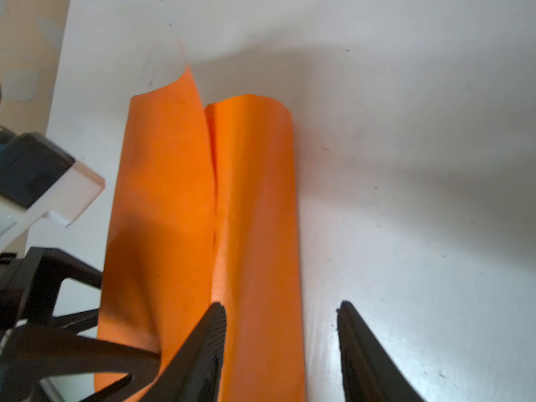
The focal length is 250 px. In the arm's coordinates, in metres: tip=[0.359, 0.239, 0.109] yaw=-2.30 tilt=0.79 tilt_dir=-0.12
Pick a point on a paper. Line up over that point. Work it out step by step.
Paper: at (251, 207)
Going straight down, the gripper lands at: (345, 268)
Error right in the picture ≈ -0.040 m
Error up in the picture ≈ 0.040 m
Picture right, in the arm's axes = (cos(yaw), sin(yaw)) = (cos(-2.30), sin(-2.30)) = (-0.666, -0.746)
Picture up, in the arm's axes = (-sin(yaw), cos(yaw)) = (0.746, -0.666)
Move = error right · picture right + error up · picture up = -0.040 · (-0.666, -0.746) + 0.040 · (0.746, -0.666) = (0.056, 0.003) m
Goal = tip + move = (0.359, 0.239) + (0.056, 0.003) = (0.415, 0.242) m
Distance to move = √(0.056² + 0.003²) = 0.056 m
Lined up already (within 0.02 m)? 0.056 ≥ 0.02, so no
